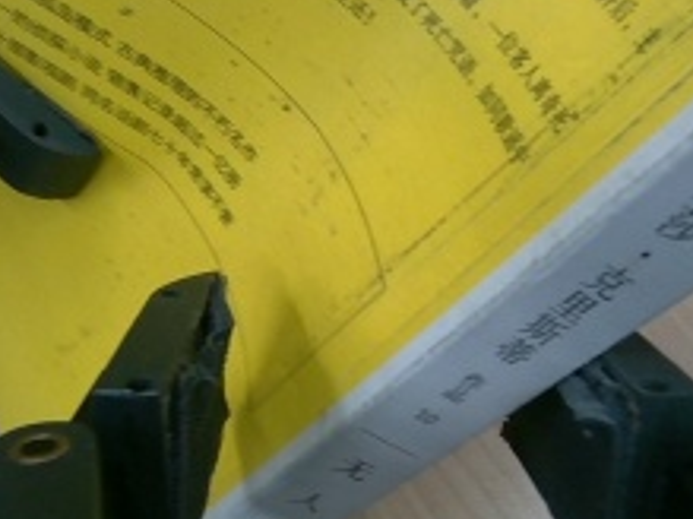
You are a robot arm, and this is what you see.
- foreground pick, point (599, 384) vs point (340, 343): point (599, 384)
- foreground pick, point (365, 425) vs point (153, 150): point (365, 425)
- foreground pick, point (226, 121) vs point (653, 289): point (653, 289)
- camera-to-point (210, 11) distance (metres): 0.117
